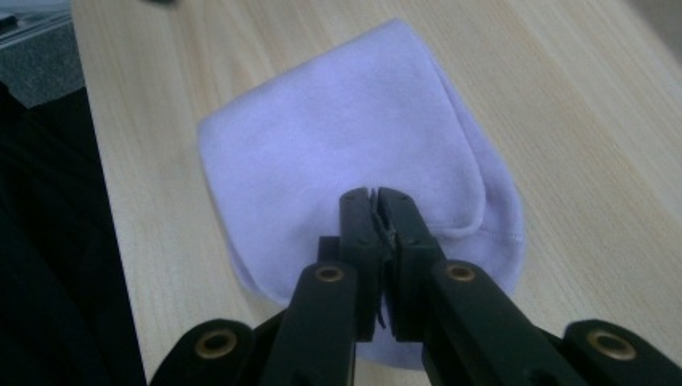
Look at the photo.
- distance from camera to the spot at pixel (x=147, y=140): 14.5 centimetres
- the spot at pixel (x=161, y=180) camera range: 13.9 centimetres
- depth reading for the spot at pixel (x=213, y=287): 12.6 centimetres
- nearer of the spot at pixel (x=317, y=87) and the spot at pixel (x=152, y=139): the spot at pixel (x=317, y=87)
- the spot at pixel (x=156, y=158) depth (from camera): 14.3 centimetres
